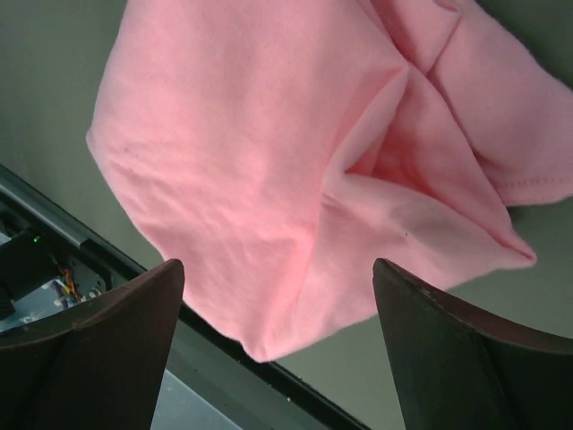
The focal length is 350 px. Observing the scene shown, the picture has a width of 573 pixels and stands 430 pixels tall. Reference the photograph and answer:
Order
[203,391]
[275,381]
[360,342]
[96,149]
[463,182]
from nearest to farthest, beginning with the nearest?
[463,182], [96,149], [360,342], [275,381], [203,391]

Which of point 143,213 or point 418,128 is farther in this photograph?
point 143,213

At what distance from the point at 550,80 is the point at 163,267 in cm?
14.9

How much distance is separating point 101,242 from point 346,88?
32.6 cm

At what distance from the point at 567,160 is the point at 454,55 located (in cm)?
5.2

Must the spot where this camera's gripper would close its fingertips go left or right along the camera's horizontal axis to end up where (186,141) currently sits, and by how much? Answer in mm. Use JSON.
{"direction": "left", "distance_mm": 47}

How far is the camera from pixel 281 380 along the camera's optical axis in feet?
1.076

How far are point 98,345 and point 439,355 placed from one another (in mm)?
82

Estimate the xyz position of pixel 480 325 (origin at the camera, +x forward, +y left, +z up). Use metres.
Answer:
(0.080, -0.045, -0.025)

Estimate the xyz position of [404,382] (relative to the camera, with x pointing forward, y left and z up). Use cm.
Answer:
(11.3, -3.8, -5.3)

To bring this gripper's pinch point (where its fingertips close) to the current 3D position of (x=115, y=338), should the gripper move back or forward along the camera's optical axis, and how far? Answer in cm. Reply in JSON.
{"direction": "back", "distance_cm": 6.2}

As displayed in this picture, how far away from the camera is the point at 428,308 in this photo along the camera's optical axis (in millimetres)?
94

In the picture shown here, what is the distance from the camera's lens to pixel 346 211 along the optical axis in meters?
0.168

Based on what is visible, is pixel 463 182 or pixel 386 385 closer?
pixel 463 182

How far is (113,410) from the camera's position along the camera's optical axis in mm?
87

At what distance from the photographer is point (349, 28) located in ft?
0.403

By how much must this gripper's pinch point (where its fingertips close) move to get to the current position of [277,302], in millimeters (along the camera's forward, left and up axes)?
(63, 2, -31)

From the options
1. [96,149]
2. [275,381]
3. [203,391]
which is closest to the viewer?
[96,149]

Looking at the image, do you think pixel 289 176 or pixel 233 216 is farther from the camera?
pixel 233 216

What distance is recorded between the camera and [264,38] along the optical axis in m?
0.137

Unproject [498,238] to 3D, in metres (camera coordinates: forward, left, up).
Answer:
(0.137, -0.084, -0.008)

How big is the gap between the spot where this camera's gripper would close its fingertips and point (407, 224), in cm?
6.0

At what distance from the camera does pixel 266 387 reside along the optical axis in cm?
33.6

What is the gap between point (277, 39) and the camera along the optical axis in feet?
0.445

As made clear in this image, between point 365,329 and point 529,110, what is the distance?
0.160m

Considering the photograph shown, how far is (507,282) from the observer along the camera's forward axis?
16.8 cm

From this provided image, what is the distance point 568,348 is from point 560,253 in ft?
0.364
